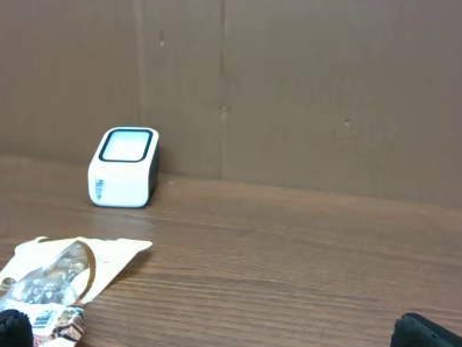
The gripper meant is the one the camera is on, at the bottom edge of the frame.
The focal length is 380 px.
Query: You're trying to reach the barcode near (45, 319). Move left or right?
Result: Left.
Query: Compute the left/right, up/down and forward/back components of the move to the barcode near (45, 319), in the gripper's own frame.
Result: 13.7 centimeters left, 14.9 centimeters down, 16.0 centimeters forward.
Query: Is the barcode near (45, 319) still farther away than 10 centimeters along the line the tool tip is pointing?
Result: Yes.
